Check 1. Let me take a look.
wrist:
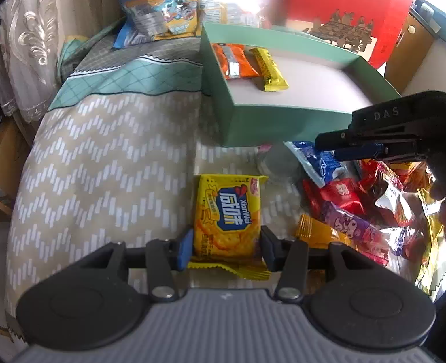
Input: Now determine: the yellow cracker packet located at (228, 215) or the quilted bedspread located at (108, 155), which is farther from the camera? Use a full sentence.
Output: Of the pair the yellow cracker packet located at (228, 215) and the quilted bedspread located at (108, 155), the one farther out is the quilted bedspread.
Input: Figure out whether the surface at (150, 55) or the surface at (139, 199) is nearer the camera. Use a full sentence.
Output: Of the surface at (150, 55) and the surface at (139, 199), the one nearer the lens is the surface at (139, 199).
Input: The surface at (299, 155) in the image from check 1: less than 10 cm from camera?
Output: no
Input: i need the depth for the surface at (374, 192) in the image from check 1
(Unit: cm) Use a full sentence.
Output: Judging by eye, the surface at (374, 192) in the image from check 1 is 19.6 cm from the camera.
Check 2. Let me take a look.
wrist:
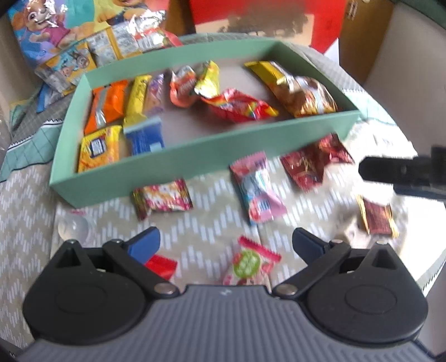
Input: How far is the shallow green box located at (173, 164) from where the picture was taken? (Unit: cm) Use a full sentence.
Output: Along the camera's viewing axis, the shallow green box located at (173, 164) is 19.5 cm out.
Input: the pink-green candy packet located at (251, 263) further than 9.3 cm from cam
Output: yes
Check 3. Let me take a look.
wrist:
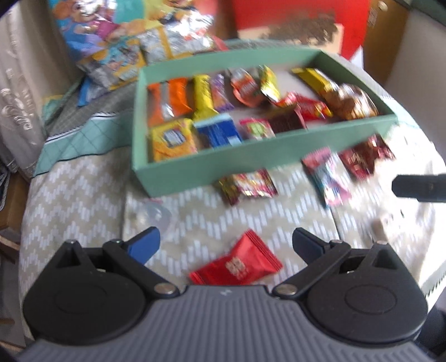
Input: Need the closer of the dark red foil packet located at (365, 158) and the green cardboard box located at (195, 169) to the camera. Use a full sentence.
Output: Comparing the dark red foil packet located at (365, 158) with the green cardboard box located at (195, 169), the nearer to the camera is the green cardboard box.
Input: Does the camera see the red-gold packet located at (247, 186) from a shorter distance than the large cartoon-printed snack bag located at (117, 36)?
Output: yes
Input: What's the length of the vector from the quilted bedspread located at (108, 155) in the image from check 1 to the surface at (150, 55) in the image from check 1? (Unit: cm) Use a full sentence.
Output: The actual distance between the quilted bedspread located at (108, 155) in the image from check 1 and the surface at (150, 55) in the image from check 1 is close to 19.6 cm.
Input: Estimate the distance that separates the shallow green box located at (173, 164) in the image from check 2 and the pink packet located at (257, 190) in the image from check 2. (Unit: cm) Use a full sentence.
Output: The segment joining the shallow green box located at (173, 164) in the image from check 2 and the pink packet located at (257, 190) in the image from check 2 has a length of 8.7 cm.
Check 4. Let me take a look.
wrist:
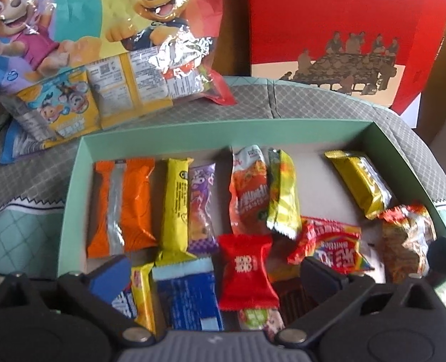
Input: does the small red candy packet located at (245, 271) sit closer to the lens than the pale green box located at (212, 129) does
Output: yes
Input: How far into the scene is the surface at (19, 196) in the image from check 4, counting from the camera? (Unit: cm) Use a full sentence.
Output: Along the camera's viewing axis, the surface at (19, 196) in the image from check 4 is 24.7 cm out.
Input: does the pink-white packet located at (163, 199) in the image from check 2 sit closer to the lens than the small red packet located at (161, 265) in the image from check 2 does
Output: no
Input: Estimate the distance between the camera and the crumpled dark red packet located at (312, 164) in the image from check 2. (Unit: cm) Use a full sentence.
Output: The crumpled dark red packet located at (312, 164) in the image from check 2 sits 23.7 cm from the camera.
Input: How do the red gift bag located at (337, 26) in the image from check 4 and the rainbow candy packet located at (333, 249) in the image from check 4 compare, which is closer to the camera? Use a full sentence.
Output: In the depth comparison of the red gift bag located at (337, 26) in the image from check 4 and the rainbow candy packet located at (333, 249) in the image from check 4, the closer one is the rainbow candy packet.
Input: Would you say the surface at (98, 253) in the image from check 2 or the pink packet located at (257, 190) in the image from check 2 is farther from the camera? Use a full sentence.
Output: Between the surface at (98, 253) in the image from check 2 and the pink packet located at (257, 190) in the image from check 2, the object deeper in the scene is the pink packet located at (257, 190) in the image from check 2.
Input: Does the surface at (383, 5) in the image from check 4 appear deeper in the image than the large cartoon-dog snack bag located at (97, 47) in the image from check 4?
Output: yes
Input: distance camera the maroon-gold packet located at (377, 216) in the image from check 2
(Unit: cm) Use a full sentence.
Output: From where the picture was taken, the maroon-gold packet located at (377, 216) in the image from check 2 is about 18.8 cm away.
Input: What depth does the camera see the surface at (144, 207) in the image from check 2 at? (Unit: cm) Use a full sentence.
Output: The depth of the surface at (144, 207) in the image from check 2 is 19.4 cm.
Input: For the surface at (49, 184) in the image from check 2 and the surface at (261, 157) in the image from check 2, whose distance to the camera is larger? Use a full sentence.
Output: Between the surface at (261, 157) in the image from check 2 and the surface at (49, 184) in the image from check 2, the one that lies farther from the camera is the surface at (261, 157) in the image from check 2.
